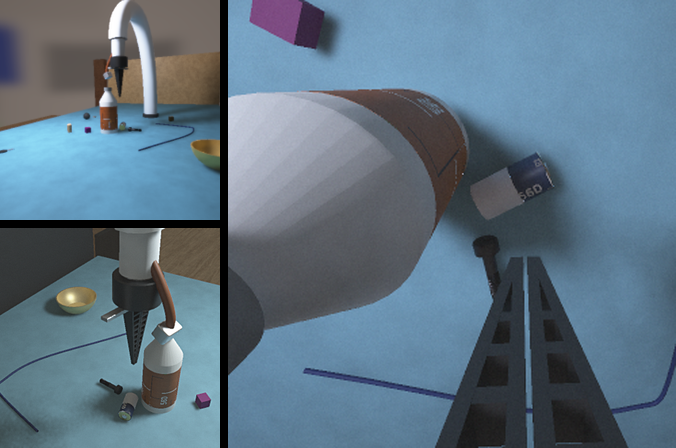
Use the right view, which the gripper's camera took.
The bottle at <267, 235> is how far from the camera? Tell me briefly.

In camera coordinates, the bottle at <267, 235> has a depth of 7.5 centimeters.

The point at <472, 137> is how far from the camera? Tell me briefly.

In camera coordinates, the point at <472, 137> has a depth of 20.8 centimeters.

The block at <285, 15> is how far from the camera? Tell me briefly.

In camera coordinates, the block at <285, 15> has a depth of 18.4 centimeters.

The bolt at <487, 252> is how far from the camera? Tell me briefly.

In camera coordinates, the bolt at <487, 252> has a depth of 22.0 centimeters.

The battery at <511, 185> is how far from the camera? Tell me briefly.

In camera coordinates, the battery at <511, 185> has a depth of 19.0 centimeters.

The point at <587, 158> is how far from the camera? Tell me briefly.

In camera coordinates, the point at <587, 158> has a depth of 19.8 centimeters.

